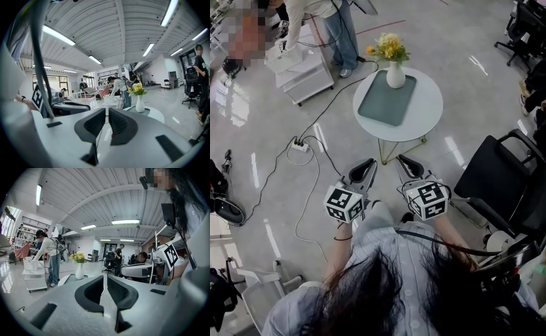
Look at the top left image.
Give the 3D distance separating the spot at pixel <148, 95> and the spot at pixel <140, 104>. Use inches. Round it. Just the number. 117
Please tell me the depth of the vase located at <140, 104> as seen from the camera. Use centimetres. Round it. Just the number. 45
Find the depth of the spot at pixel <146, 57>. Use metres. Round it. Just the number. 3.11
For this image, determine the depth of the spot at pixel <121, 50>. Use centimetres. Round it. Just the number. 252
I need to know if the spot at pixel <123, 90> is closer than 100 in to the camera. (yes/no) yes
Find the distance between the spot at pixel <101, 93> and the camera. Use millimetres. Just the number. 3371
